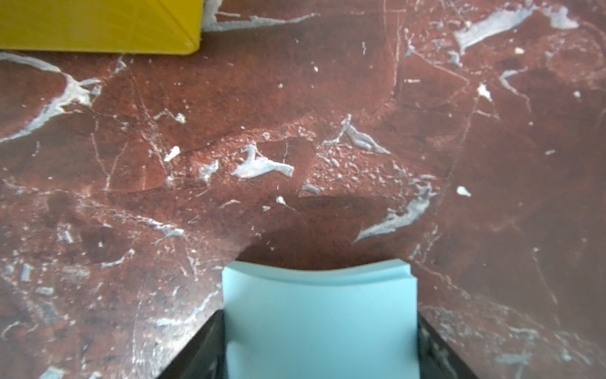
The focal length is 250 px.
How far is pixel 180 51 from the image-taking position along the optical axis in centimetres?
10.4

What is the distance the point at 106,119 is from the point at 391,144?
129 mm

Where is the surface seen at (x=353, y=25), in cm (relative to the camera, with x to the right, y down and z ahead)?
(2.2, -6.8, 10.6)

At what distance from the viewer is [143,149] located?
11.4cm

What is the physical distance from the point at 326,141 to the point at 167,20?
0.07 m

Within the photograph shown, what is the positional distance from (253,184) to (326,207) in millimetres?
33

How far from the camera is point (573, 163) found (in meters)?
0.09

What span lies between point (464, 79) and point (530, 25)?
0.04 meters

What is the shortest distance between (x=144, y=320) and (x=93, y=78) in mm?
104

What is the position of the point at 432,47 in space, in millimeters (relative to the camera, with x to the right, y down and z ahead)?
(56, -57, 102)

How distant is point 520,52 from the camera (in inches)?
3.86

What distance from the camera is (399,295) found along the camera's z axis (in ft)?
0.27

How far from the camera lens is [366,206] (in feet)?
0.34

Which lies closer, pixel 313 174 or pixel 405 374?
pixel 405 374

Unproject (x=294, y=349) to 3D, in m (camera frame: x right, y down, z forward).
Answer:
(-0.003, 0.049, 0.084)

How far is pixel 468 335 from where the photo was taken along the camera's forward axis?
96mm

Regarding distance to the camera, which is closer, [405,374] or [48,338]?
[405,374]

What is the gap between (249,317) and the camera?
0.285 ft

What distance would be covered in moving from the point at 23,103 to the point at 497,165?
0.701ft

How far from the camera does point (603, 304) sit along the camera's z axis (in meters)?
0.09
